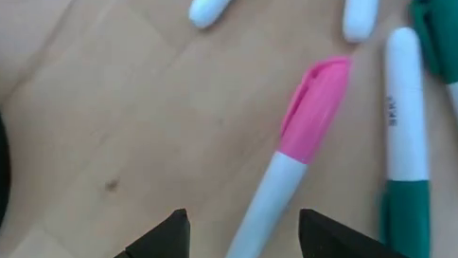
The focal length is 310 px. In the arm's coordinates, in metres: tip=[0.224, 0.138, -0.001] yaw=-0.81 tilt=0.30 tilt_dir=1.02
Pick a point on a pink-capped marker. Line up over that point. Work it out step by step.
Pink-capped marker: pixel (288, 178)
Going straight down, the gripper lands at: (241, 219)
Gap right in the image ≈ 0.016 m
Gap up in the image ≈ 0.015 m
Image right, in the arm's axes = (cos(yaw), sin(yaw)) = (cos(-0.81), sin(-0.81)) = (0.689, -0.724)
Image up, in the arm's axes = (-sin(yaw), cos(yaw)) = (0.724, 0.689)
Move = gap right × image right + gap up × image up = 0.016 × (0.689, -0.724) + 0.015 × (0.724, 0.689) = (0.022, -0.001) m
Goal = tip + move = (0.224, 0.138) + (0.022, -0.001) = (0.246, 0.137) m
Distance to move = √(0.022² + (-0.001)²) = 0.022 m
Already lined up (within 0.02 m)? 0.022 ≥ 0.02, so no
